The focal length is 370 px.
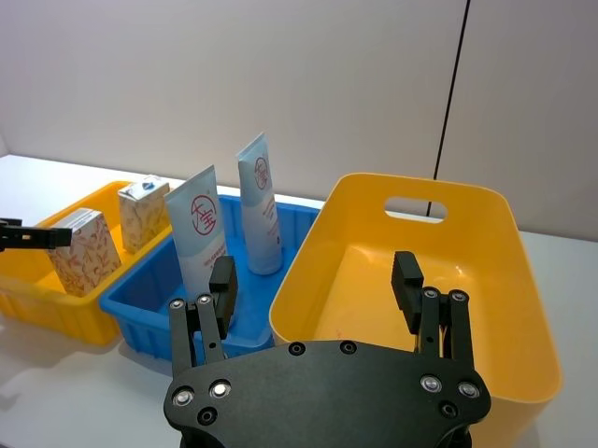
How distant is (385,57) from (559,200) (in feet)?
1.083

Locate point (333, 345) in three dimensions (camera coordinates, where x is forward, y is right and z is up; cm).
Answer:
(12.0, 1.1, -4.1)

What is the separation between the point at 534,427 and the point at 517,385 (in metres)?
0.088

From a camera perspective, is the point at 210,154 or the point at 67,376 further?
the point at 210,154

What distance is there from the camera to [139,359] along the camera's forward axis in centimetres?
37.0

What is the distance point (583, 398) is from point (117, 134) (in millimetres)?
808

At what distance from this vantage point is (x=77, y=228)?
14.84 inches

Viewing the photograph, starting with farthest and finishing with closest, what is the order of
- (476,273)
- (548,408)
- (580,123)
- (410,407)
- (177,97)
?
(177,97) → (580,123) → (476,273) → (548,408) → (410,407)

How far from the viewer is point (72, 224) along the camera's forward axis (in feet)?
1.251

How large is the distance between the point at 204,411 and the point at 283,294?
0.171 meters

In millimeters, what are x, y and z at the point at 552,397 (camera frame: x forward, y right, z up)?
(182, 126, -88)

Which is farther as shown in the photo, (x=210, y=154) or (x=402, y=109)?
(x=210, y=154)

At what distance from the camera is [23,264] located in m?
0.436

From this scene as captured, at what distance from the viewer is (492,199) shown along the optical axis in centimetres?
37.6

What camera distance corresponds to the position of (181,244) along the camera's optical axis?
324 millimetres

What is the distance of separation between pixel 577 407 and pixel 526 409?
20.5 cm

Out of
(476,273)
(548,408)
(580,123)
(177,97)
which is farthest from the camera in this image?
(177,97)

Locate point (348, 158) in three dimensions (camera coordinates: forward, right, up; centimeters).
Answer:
(60.8, 7.8, 10.6)

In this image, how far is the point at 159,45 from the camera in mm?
602

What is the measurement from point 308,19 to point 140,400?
0.514 meters

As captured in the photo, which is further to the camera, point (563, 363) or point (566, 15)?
point (566, 15)

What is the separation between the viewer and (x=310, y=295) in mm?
358

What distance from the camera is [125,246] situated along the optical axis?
0.503 metres
